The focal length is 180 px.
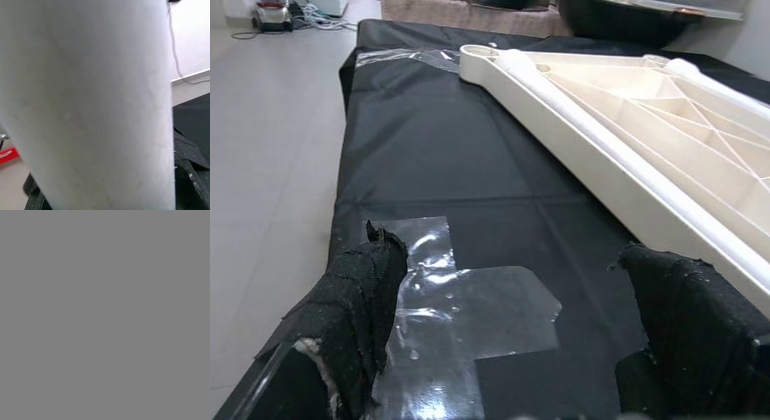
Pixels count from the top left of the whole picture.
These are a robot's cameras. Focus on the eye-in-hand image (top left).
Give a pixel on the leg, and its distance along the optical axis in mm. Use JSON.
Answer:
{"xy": [86, 100], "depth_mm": 46}

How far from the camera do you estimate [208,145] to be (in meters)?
0.316

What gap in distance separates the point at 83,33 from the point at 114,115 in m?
0.023

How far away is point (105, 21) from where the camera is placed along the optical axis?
41mm

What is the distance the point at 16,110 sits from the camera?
0.049 m

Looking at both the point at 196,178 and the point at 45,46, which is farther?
the point at 196,178

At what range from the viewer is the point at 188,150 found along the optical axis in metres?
0.072

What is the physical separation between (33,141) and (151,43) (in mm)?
44

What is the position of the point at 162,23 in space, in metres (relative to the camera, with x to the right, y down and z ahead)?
(0.015, -0.022, 0.048)

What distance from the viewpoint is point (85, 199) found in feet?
0.198

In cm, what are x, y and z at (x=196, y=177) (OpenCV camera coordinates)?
(3.3, 2.6, 6.6)

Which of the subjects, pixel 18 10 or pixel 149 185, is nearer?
pixel 18 10

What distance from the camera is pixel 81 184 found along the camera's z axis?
58mm

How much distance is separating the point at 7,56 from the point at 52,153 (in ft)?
0.099

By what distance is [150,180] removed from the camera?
6.2cm

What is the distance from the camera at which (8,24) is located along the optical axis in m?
0.039

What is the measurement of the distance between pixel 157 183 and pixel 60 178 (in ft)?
0.110
